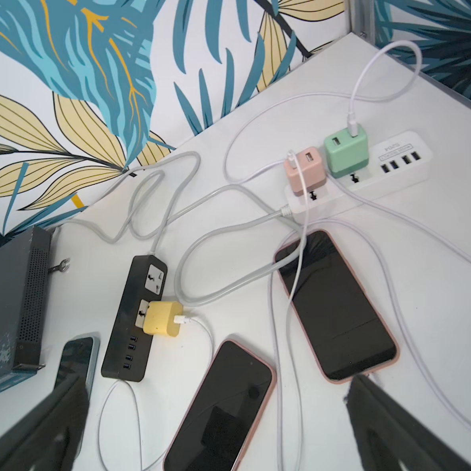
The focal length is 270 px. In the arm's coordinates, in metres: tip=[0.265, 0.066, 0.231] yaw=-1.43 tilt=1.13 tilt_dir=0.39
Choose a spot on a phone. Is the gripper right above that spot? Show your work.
Phone: at (210, 442)
Where the gripper would land: (324, 418)
Gap right in the picture ≈ -0.117 m
Gap up in the picture ≈ -0.018 m
Picture right, in the arm's axes = (cos(yaw), sin(yaw)) = (cos(-1.43), sin(-1.43)) = (0.140, -0.990)
Picture up, in the arm's axes = (-sin(yaw), cos(yaw)) = (0.990, 0.140)
Move = gap right × picture right + gap up × picture up = -0.117 × (0.140, -0.990) + (-0.018) × (0.990, 0.140) = (-0.034, 0.113) m
Goal = tip + move = (0.265, 0.066) + (-0.034, 0.113) = (0.231, 0.179) m
Distance to move = √((-0.034)² + 0.113²) = 0.118 m
Lined up (within 0.02 m)? 0.118 ≥ 0.02, so no
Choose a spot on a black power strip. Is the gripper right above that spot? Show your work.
Black power strip: at (125, 360)
Where the gripper would land: (324, 418)
Gap right in the picture ≈ -0.221 m
Gap up in the picture ≈ 0.059 m
Picture right, in the arm's axes = (cos(yaw), sin(yaw)) = (cos(-1.43), sin(-1.43)) = (0.140, -0.990)
Picture up, in the arm's axes = (-sin(yaw), cos(yaw)) = (0.990, 0.140)
Move = gap right × picture right + gap up × picture up = -0.221 × (0.140, -0.990) + 0.059 × (0.990, 0.140) = (0.027, 0.227) m
Goal = tip + move = (0.265, 0.066) + (0.027, 0.227) = (0.292, 0.293) m
Distance to move = √(0.027² + 0.227²) = 0.229 m
Lined up (within 0.02 m)? 0.229 ≥ 0.02, so no
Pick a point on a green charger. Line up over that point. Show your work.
Green charger: at (345, 148)
Where the gripper would land: (324, 418)
Gap right in the picture ≈ 0.085 m
Gap up in the picture ≈ 0.227 m
Picture right, in the arm's axes = (cos(yaw), sin(yaw)) = (cos(-1.43), sin(-1.43)) = (0.140, -0.990)
Picture up, in the arm's axes = (-sin(yaw), cos(yaw)) = (0.990, 0.140)
Move = gap right × picture right + gap up × picture up = 0.085 × (0.140, -0.990) + 0.227 × (0.990, 0.140) = (0.237, -0.052) m
Goal = tip + move = (0.265, 0.066) + (0.237, -0.052) = (0.502, 0.014) m
Distance to move = √(0.237² + (-0.052)²) = 0.243 m
Lined up already (within 0.02 m)? 0.243 ≥ 0.02, so no
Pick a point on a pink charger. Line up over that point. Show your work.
Pink charger: at (311, 160)
Where the gripper would land: (324, 418)
Gap right in the picture ≈ 0.049 m (measured parallel to the ground, though from here the point appears left of the landing spot)
Gap up in the picture ≈ 0.228 m
Picture right, in the arm's axes = (cos(yaw), sin(yaw)) = (cos(-1.43), sin(-1.43)) = (0.140, -0.990)
Picture up, in the arm's axes = (-sin(yaw), cos(yaw)) = (0.990, 0.140)
Move = gap right × picture right + gap up × picture up = 0.049 × (0.140, -0.990) + 0.228 × (0.990, 0.140) = (0.233, -0.017) m
Goal = tip + move = (0.265, 0.066) + (0.233, -0.017) = (0.498, 0.049) m
Distance to move = √(0.233² + (-0.017)²) = 0.234 m
Lined up already (within 0.02 m)? 0.234 ≥ 0.02, so no
